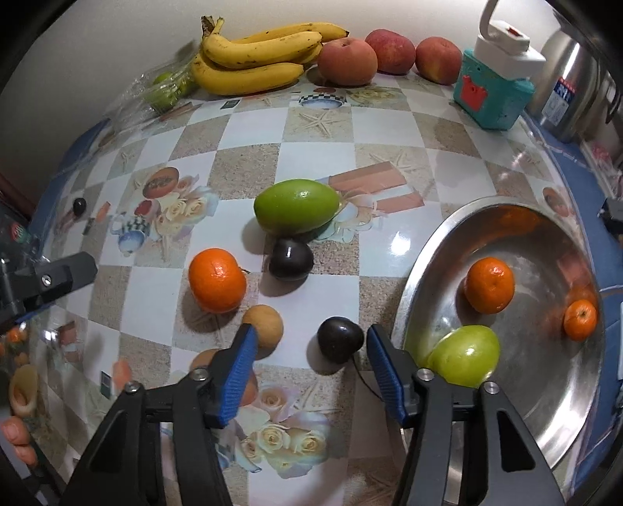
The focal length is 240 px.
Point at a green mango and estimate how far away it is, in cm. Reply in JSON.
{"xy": [295, 206], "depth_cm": 14.2}
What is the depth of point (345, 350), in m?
0.13
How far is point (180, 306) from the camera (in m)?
0.16
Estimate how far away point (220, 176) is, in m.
0.20
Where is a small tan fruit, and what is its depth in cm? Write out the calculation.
Location: (267, 322)
Edges: (252, 306), (278, 342)
Size in the image = √((278 − 252)² + (342 − 306)²) = 44 px
True size ≈ 2.6 cm
Depth = focal length × true size / size in the image = 240 × 2.6 / 44 = 14.2 cm
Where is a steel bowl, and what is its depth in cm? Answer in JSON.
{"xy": [494, 225], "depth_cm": 13.7}
